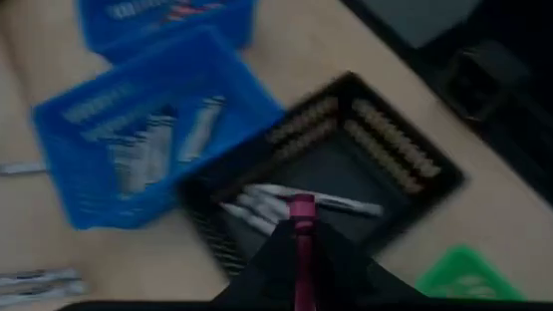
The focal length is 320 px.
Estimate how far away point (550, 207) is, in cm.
23.9
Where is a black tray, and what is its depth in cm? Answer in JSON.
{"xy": [327, 154], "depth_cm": 26.9}
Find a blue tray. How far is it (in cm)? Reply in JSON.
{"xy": [189, 69], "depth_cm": 27.6}
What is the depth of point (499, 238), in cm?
23.3
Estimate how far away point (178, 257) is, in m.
0.242
